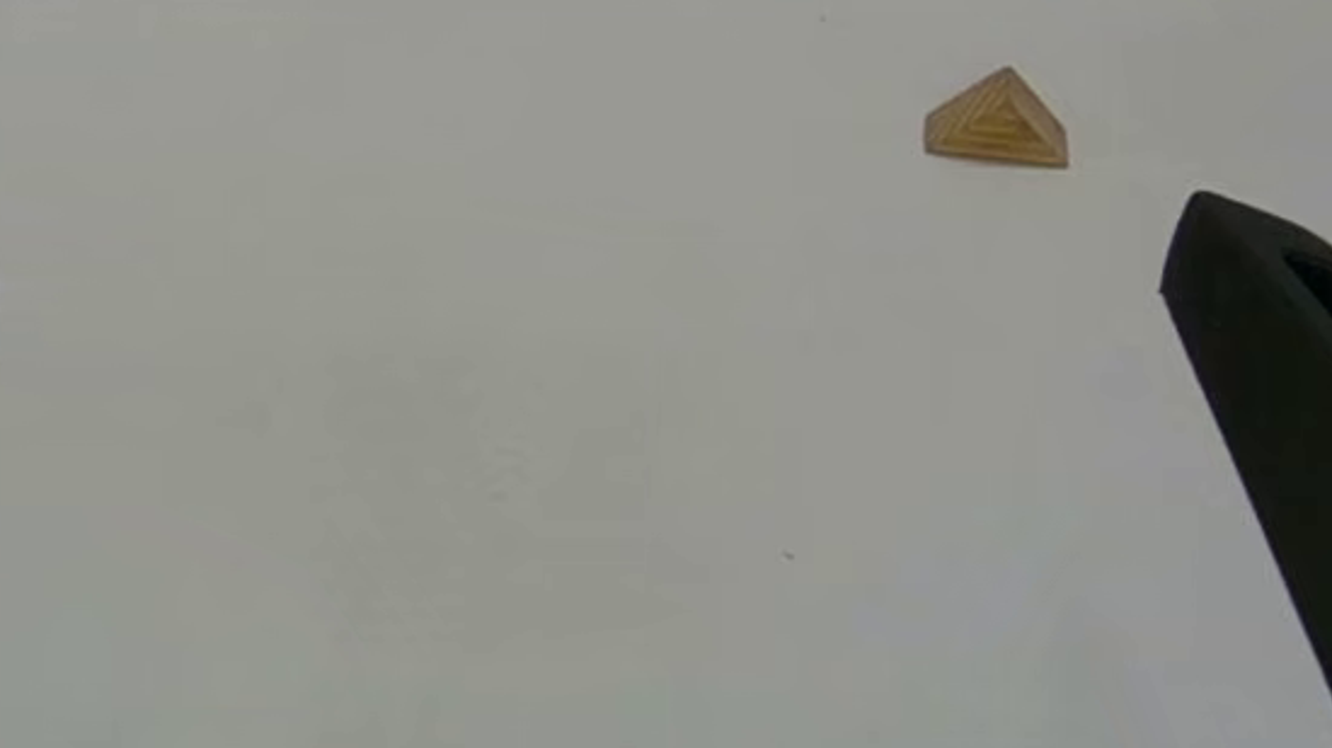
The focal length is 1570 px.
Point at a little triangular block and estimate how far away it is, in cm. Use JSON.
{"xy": [999, 127], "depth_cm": 53.8}
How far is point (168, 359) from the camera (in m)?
0.474
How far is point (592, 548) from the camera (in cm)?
41.5
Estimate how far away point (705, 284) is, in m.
0.496
